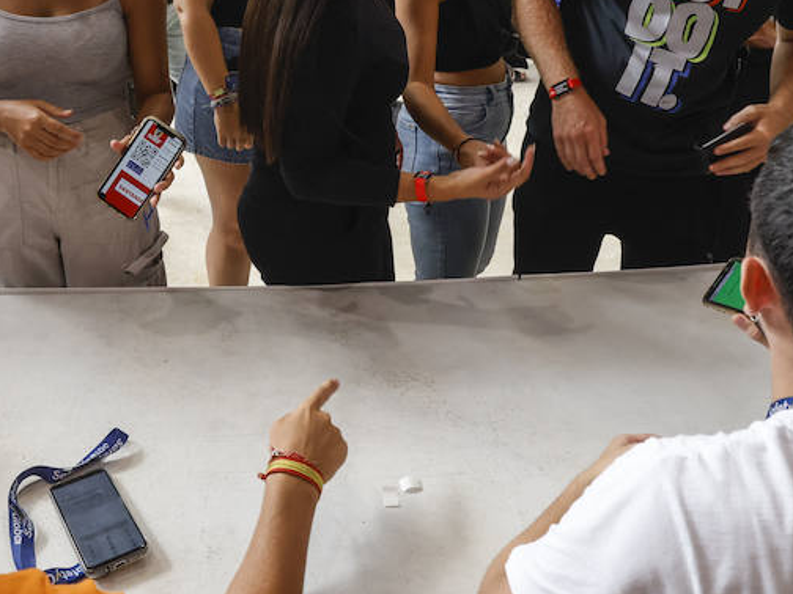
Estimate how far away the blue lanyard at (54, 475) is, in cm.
129.2
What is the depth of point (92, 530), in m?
1.317
